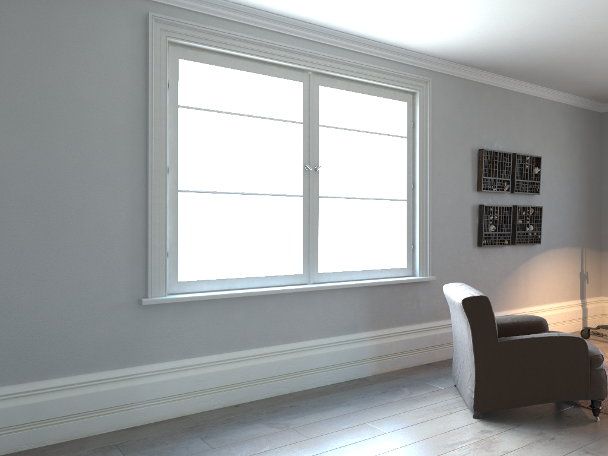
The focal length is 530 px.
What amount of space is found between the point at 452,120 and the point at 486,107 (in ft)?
1.80

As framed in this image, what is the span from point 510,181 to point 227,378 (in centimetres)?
352

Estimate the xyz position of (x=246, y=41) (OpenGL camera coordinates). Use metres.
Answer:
(-0.41, 1.28, -3.69)

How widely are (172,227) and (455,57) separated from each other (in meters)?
2.97

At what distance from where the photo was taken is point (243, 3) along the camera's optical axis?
3581 mm

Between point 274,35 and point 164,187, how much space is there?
56.0 inches

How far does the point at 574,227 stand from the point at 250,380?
449 cm

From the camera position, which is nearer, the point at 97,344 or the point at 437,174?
the point at 97,344

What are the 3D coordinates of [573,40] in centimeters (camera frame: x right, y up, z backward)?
(218, 150, -427)

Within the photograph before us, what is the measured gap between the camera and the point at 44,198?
9.76 ft

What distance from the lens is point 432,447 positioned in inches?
115

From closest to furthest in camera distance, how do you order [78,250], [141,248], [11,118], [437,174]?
[11,118] → [78,250] → [141,248] → [437,174]

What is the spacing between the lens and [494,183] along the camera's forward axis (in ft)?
17.2

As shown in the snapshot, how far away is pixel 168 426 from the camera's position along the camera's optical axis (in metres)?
3.22

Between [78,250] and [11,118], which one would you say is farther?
[78,250]

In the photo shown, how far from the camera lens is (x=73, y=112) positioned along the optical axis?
306 centimetres

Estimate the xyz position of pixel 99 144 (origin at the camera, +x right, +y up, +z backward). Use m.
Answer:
(-1.22, 0.48, -3.14)

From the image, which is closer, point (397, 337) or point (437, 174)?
point (397, 337)

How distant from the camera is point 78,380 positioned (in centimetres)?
306

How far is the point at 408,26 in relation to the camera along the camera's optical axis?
3.98m

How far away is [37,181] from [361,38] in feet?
8.69

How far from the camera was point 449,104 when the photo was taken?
4949mm

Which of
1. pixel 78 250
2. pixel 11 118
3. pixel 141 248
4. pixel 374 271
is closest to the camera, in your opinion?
pixel 11 118
